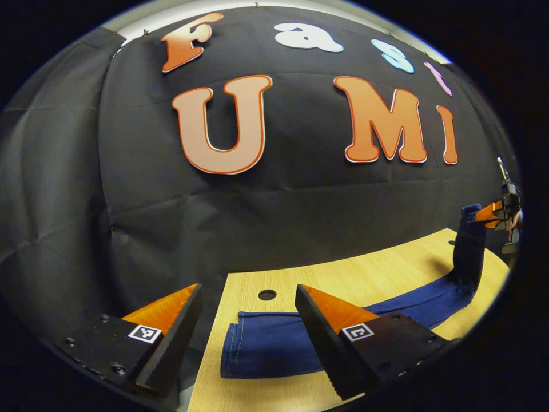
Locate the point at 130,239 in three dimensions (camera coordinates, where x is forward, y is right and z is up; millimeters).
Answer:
(477, -489, -132)

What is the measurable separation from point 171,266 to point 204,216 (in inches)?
10.24

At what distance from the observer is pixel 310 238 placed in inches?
24.70

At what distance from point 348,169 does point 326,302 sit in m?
0.51

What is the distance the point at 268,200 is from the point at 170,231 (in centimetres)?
34.5

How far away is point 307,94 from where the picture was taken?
1.410 ft

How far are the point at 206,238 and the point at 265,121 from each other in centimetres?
46.9

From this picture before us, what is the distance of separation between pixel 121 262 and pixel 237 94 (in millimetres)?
719

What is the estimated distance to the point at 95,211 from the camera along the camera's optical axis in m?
0.35

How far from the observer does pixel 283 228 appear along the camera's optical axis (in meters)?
0.60

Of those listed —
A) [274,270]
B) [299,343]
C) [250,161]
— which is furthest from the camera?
[274,270]

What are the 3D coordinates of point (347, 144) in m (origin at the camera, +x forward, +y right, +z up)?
(0.496, 0.228, 0.208)

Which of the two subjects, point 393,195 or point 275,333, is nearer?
point 275,333

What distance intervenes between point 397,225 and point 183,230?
82.8cm

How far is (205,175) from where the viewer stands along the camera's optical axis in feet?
1.71

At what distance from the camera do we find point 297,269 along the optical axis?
2.186 ft

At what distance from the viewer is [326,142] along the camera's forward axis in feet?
1.61

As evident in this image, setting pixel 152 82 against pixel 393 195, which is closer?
pixel 152 82

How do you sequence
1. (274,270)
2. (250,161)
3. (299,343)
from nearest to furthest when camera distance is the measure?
(299,343) < (250,161) < (274,270)

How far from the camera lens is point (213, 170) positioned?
506 mm

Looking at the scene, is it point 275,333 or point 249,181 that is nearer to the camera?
point 275,333

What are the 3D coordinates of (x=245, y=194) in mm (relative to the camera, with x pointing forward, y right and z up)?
(546, -87, 40)

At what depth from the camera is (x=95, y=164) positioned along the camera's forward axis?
0.34 m
